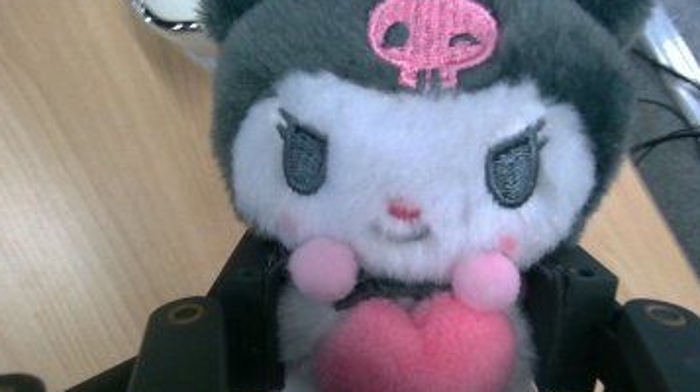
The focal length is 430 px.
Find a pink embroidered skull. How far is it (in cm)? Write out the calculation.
Location: (432, 30)
Edge pixels: (369, 38), (497, 38)
Span in pixels = 497 - 369 = 128 px
Real span ≈ 1.9 cm
Depth = focal length × real span / span in pixels = 430 × 1.9 / 128 = 6.4 cm
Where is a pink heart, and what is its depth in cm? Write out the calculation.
Location: (412, 369)
Edge pixels: (316, 370), (510, 370)
Span in pixels = 510 - 316 = 194 px
Real span ≈ 3.3 cm
Depth = focal length × real span / span in pixels = 430 × 3.3 / 194 = 7.3 cm
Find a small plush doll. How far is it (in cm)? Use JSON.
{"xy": [424, 97], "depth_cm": 6.6}
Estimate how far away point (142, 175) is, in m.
0.301
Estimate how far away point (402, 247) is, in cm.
7.1
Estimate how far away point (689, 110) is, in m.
1.009
